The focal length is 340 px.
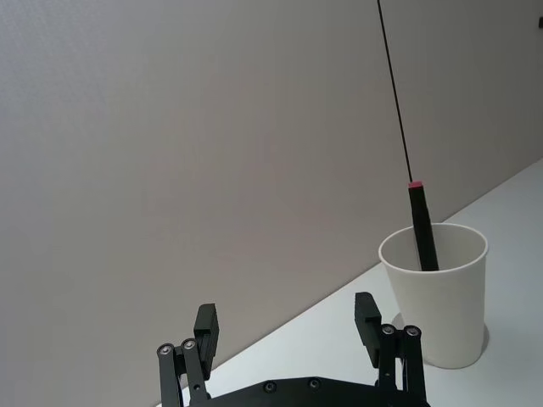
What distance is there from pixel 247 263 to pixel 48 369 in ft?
0.697

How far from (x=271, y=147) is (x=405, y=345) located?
0.277m

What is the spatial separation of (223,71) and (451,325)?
318 millimetres

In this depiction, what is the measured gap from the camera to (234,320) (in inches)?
15.35

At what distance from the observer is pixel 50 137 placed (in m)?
0.285

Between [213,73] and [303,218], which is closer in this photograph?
[213,73]

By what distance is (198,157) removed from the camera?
0.349 m

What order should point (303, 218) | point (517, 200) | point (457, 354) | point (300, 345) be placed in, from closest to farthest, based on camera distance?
1. point (457, 354)
2. point (300, 345)
3. point (303, 218)
4. point (517, 200)

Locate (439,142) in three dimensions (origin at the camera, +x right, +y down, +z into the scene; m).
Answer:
(0.262, -0.087, 0.524)

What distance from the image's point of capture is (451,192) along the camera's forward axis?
55.7cm

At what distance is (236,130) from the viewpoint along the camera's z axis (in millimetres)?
365

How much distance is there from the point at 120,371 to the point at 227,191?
214 mm

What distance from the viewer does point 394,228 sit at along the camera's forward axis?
1.646 ft

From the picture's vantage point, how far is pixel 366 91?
17.46 inches

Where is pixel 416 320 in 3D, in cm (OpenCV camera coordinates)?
(12.5, 10.7, 29.0)

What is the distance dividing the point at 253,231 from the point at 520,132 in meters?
0.568

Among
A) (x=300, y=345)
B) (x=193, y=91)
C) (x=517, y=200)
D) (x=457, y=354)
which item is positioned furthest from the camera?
(x=517, y=200)

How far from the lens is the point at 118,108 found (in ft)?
1.007

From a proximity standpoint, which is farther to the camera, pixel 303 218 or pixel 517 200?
pixel 517 200

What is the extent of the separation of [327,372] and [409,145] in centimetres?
33.4

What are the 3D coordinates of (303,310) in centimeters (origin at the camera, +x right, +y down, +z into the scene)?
(4.0, 14.8, 43.7)

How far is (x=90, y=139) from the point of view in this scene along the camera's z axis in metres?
0.299

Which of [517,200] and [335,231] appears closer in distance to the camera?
[335,231]
